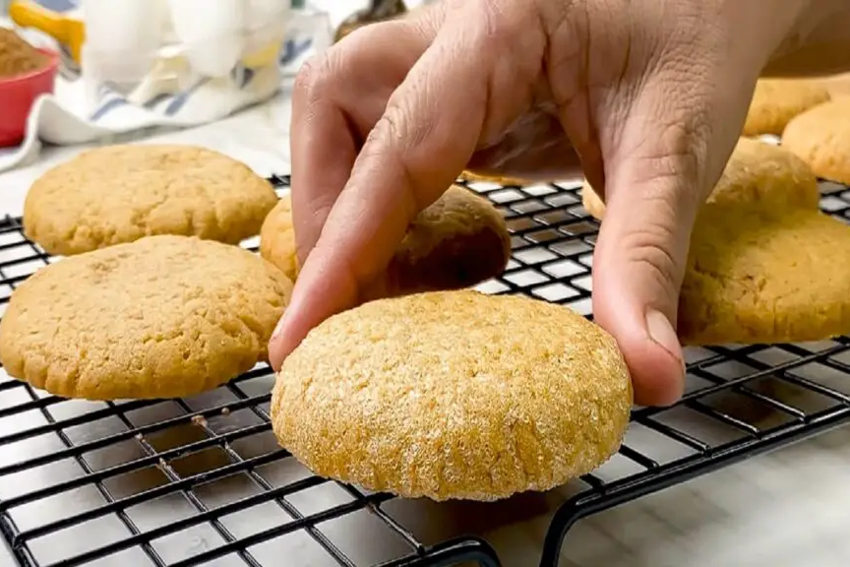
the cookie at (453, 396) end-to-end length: 7.4 centimeters.
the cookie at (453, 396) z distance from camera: 33.3 centimeters.
